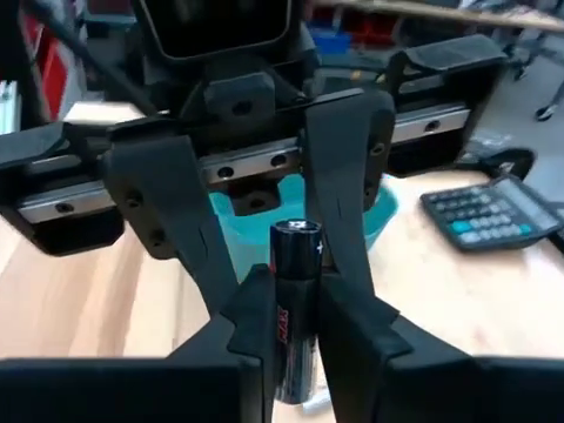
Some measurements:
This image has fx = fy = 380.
Which is at less depth: pixel x=397, y=25 or pixel x=544, y=42? Answer in a sentence.
=> Pixel x=397, y=25 is the nearer one.
Is pixel x=370, y=261 more distant from the camera than 26 cm?
=> yes
distance camera pixel x=368, y=358
Answer in a sentence.
=> The camera is 6.4 cm from pixel x=368, y=358.
distance pixel x=501, y=328 and pixel x=537, y=99
Tell me briefly.
=> Around 380.3 cm.
Find the difference in distance from the camera, pixel x=537, y=99 versus pixel x=501, y=328. Answer in a sentence.
=> Pixel x=537, y=99 is 303.9 cm farther back.
How far is pixel x=262, y=283 from me, looking through this camera? Tell me briefly.
=> About 9.0 cm.
How far is it from pixel x=544, y=42 over to pixel x=397, y=25? Answer in a sentence.
=> They're about 153.1 cm apart.
I want to know how far pixel x=262, y=283 is from pixel x=370, y=261. Tell me briefly.
=> Close to 39.4 cm.
